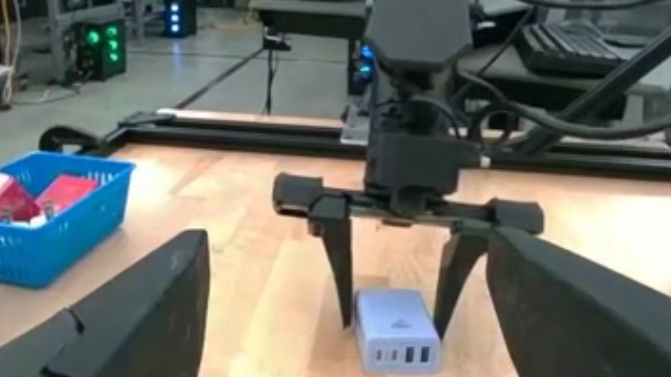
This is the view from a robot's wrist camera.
Compute the depth of point x=366, y=240 in camera coordinates.
a. 1156 mm b. 276 mm c. 565 mm
c. 565 mm

Length of the straight line joining point x=546, y=59 and point x=37, y=336?
a. 1586 mm b. 978 mm c. 604 mm d. 372 mm
b. 978 mm

camera to point x=37, y=336 distance pls
a. 67 mm b. 40 mm
a. 67 mm

If you measured straight from point x=90, y=50 to point x=366, y=240 with a ruler, what would you get?
a. 4077 mm b. 5717 mm
a. 4077 mm

I'm trying to figure out how much farther back point x=546, y=59 is than point x=654, y=197. Any idea?
a. 1201 mm b. 560 mm c. 261 mm
c. 261 mm

What's the range from the camera to point x=90, y=29?
a. 4057 mm b. 15030 mm c. 7809 mm d. 28928 mm
a. 4057 mm

How long would a straight line from point x=90, y=29 to point x=351, y=124 be?
a. 547 mm b. 1042 mm c. 1986 mm d. 3786 mm
d. 3786 mm

From this vantage point, how far off is point x=351, y=124?
a. 400 mm b. 1725 mm c. 192 mm d. 831 mm
d. 831 mm

